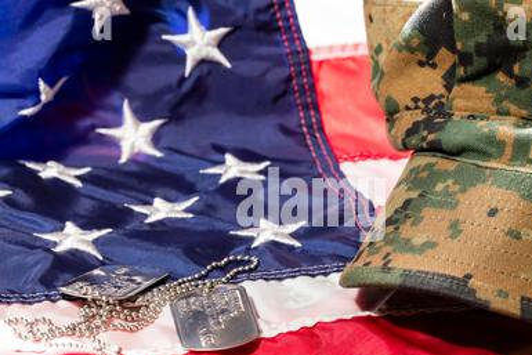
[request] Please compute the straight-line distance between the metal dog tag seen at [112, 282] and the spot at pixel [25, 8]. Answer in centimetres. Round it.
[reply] 21 cm
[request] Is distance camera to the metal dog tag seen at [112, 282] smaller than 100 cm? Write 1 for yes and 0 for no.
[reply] 1
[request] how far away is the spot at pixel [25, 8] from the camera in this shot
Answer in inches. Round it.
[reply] 30 in
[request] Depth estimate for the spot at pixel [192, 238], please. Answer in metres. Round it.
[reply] 0.69 m
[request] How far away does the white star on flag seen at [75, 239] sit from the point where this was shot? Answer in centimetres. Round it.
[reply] 68 cm
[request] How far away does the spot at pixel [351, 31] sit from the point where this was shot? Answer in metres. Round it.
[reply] 0.81 m
